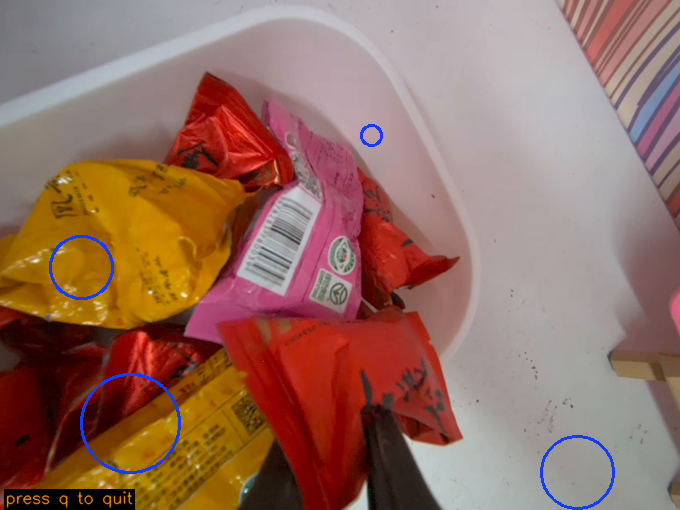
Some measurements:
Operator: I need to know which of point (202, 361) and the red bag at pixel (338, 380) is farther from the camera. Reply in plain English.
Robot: Point (202, 361), it's more distant.
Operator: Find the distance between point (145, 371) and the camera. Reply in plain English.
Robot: Point (145, 371) sits about 4.2 inches away.
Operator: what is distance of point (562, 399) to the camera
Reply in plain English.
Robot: That's 9.8 inches.
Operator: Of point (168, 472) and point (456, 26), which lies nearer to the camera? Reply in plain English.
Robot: It's point (168, 472).
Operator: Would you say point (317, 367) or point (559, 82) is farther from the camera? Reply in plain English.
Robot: point (559, 82)
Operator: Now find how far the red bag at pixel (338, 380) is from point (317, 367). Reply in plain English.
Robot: Just about 0.3 inches.
